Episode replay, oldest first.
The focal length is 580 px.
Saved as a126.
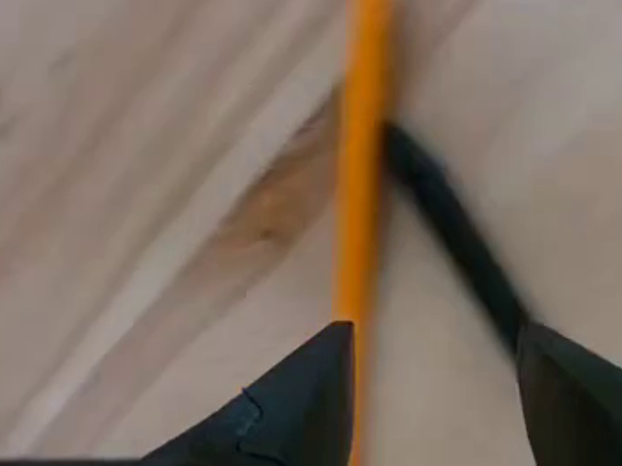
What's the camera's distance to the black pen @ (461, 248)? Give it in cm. Roughly 12 centimetres from the viewpoint.
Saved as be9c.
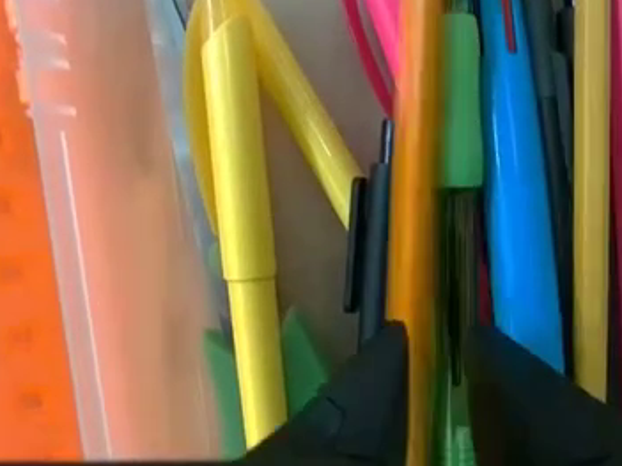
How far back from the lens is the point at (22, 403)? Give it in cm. Roughly 15 centimetres from the viewpoint.
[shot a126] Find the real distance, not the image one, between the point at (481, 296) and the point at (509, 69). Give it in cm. I'd say 5 centimetres.
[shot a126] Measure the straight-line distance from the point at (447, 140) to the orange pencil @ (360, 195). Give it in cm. Best guess: 2 centimetres.
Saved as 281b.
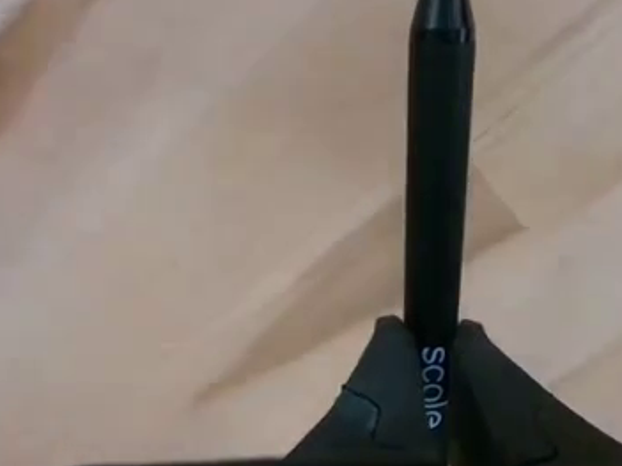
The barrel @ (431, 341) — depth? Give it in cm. Looks like 9 centimetres.
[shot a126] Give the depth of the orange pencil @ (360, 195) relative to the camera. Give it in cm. 12 centimetres from the camera.
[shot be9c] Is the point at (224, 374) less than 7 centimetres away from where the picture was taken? No
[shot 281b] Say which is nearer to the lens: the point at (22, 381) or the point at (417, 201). The point at (417, 201) is closer.
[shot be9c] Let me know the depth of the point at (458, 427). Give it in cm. 11 centimetres or so.
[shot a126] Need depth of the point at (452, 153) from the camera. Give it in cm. 12 centimetres or so.
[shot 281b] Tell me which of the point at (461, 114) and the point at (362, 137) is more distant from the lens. That's the point at (362, 137).
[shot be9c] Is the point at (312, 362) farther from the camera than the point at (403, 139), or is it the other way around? The farther one is the point at (312, 362).
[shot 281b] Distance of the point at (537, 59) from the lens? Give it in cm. Approximately 14 centimetres.
